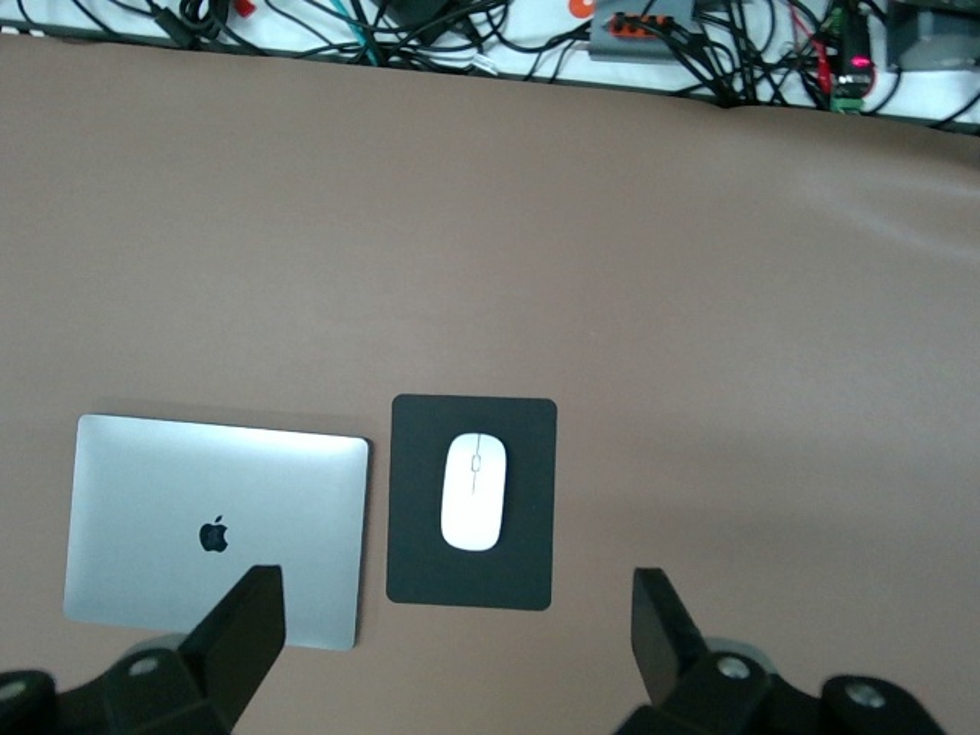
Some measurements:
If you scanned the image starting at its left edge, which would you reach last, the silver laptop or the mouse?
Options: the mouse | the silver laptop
the mouse

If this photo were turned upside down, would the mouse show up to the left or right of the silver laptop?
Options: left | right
left

